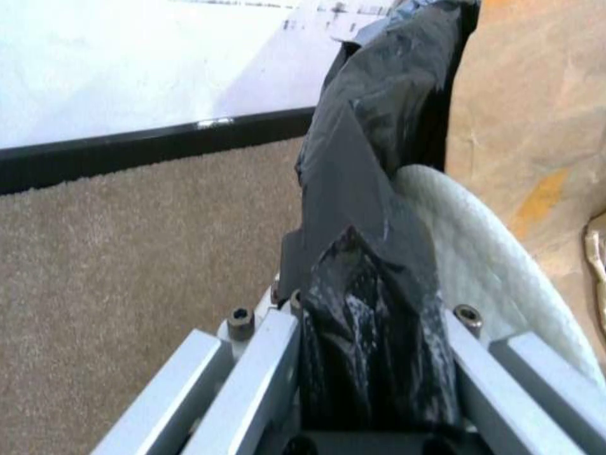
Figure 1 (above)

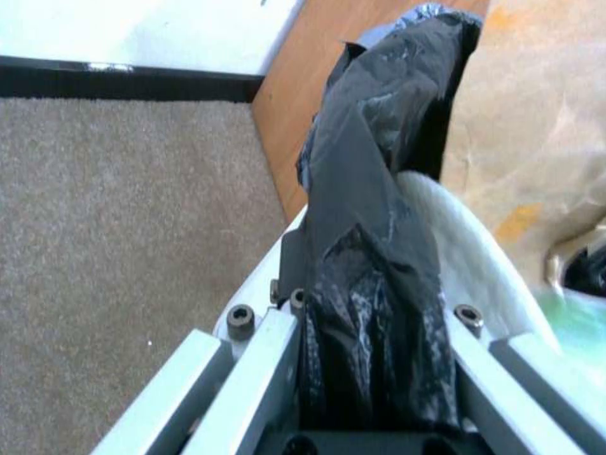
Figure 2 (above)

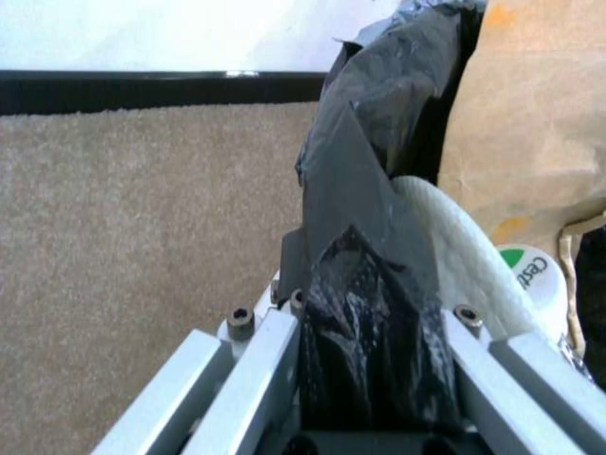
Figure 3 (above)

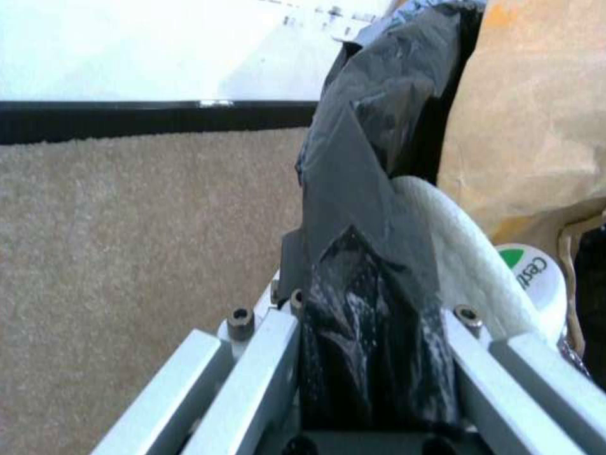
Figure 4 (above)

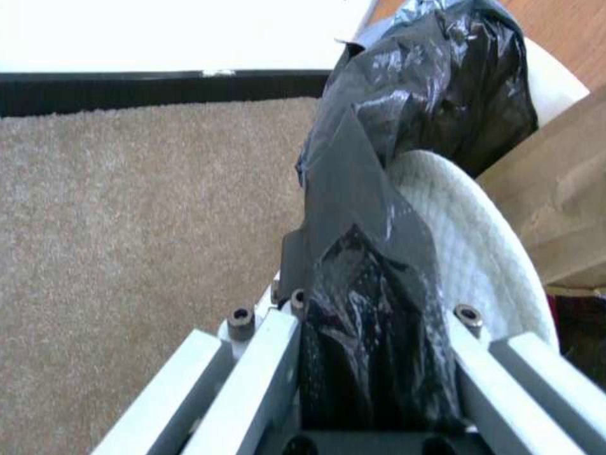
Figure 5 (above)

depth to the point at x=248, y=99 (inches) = 23.0
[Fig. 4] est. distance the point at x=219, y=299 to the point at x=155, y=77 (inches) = 9.9
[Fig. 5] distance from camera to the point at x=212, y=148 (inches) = 20.6
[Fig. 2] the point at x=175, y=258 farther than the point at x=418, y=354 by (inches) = 15.5
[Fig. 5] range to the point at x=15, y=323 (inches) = 13.5
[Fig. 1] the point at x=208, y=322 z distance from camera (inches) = 16.1
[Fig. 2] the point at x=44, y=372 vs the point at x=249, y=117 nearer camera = point at x=44, y=372
